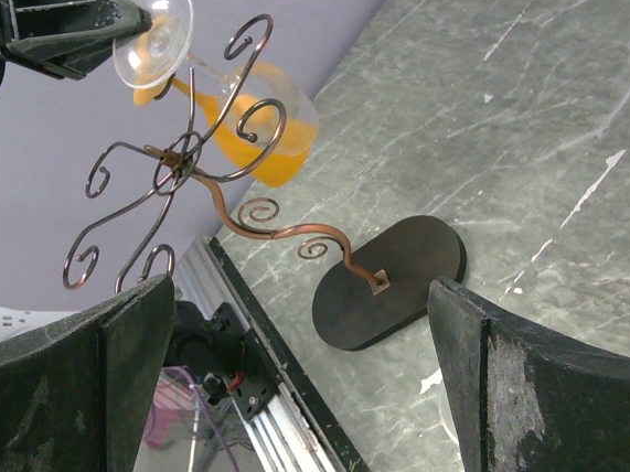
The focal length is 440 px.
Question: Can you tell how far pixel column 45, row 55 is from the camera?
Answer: about 11.2 inches

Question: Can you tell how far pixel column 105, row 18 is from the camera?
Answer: about 10.8 inches

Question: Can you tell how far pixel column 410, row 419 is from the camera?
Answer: about 18.5 inches

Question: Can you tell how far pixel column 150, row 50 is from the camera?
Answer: about 10.6 inches

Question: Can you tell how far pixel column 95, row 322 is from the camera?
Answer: about 3.9 inches

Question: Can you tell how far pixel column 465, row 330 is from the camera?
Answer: about 4.4 inches

